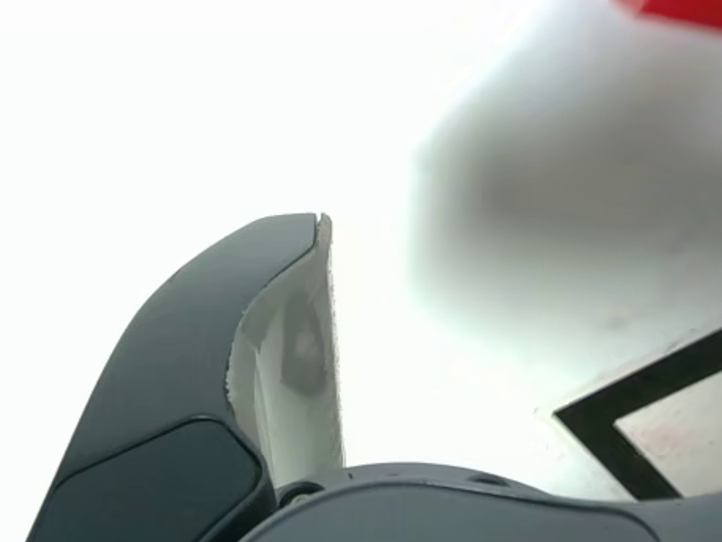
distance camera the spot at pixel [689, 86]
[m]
Roughly 0.202 metres.
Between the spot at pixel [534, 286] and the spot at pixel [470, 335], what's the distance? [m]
Roughly 0.035 metres.
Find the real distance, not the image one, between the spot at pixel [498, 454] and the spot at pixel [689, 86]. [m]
Roughly 0.175 metres.
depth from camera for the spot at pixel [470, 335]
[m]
Roughly 0.263 metres.
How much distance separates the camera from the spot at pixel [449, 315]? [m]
Roughly 0.260 metres.
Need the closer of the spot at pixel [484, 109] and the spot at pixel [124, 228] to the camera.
The spot at pixel [484, 109].
